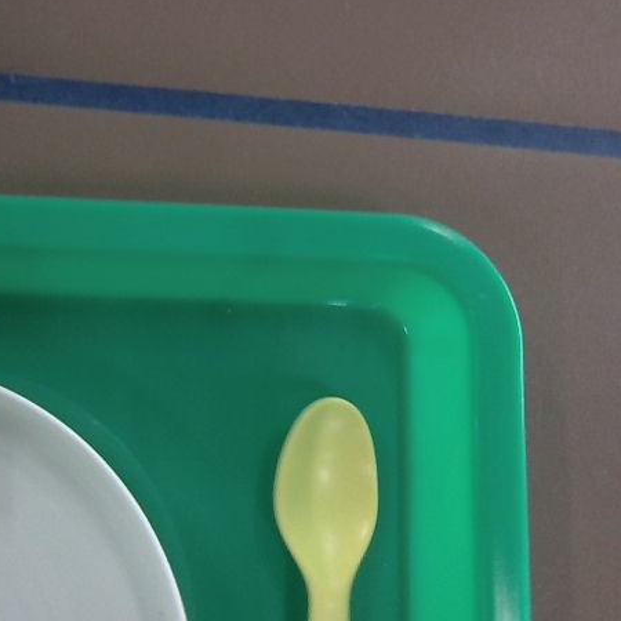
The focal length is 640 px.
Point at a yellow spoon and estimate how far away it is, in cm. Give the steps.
Pixel: (326, 472)
Edges: (275, 509), (377, 509)
Size in the image = 377 - 275 = 102 px
Real size ~ 3.2 cm
Distance from the camera = focal length * real size / size in the image = 640 * 3.2 / 102 = 20.1 cm
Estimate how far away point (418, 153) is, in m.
0.226
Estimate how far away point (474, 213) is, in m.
0.224
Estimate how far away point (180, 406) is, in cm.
21.1
